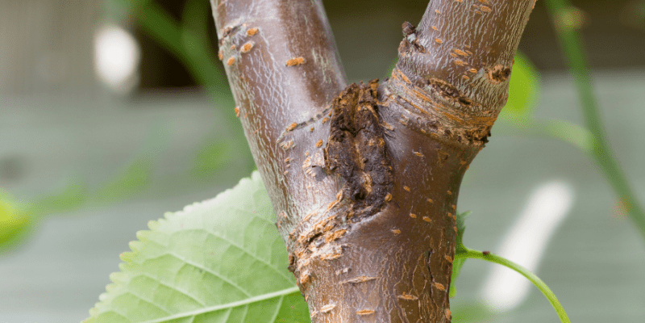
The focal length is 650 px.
> What would you say the width of the dark canker lesion at x=359, y=148 is?
0.4 inches
> Before I go further, how long is the dark canker lesion at x=359, y=148?
(A) 3.6 inches
(B) 0.5 inches
(C) 1.8 inches
(D) 0.9 inches
D
